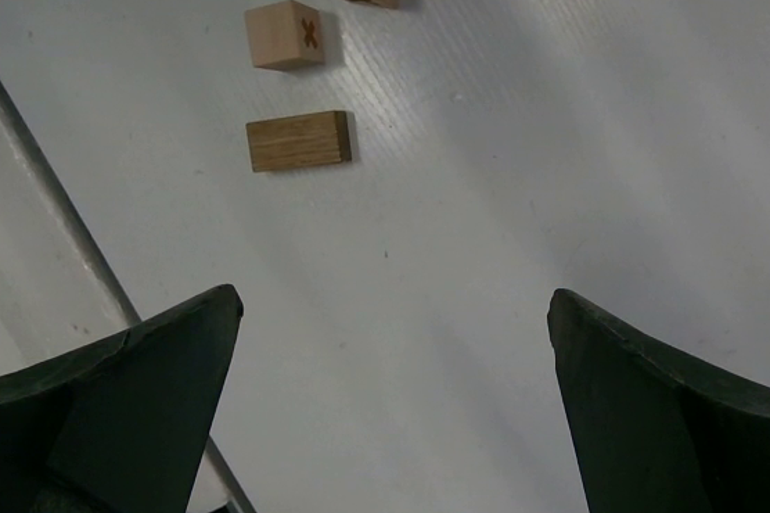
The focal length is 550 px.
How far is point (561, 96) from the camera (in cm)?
27.8
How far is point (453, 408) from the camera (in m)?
0.330
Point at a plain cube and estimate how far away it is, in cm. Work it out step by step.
Location: (284, 33)
Edge pixels: (250, 42), (319, 30)
Apparent span = sqrt((319 - 250)**2 + (42 - 30)**2) = 70 px
Actual span ~ 3.9 cm
Depth = focal length * actual span / apparent span = 550 * 3.9 / 70 = 30.6 cm
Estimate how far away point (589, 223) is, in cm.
28.6
